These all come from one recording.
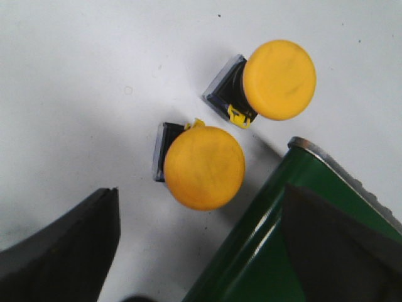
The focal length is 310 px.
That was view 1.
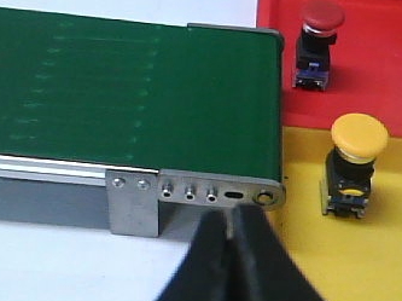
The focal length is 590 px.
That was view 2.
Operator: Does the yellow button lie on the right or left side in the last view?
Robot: right
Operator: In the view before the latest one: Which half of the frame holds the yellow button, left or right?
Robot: right
